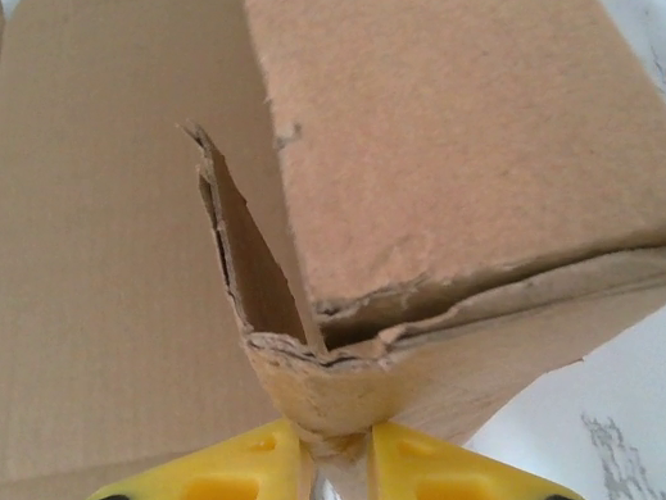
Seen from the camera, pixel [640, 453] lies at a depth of 185 millimeters.
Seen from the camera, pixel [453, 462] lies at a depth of 72 millimeters.
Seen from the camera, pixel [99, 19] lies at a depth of 297 millimeters.
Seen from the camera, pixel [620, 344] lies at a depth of 202 millimeters.
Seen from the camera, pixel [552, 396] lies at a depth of 196 millimeters.
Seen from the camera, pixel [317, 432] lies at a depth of 85 millimeters.
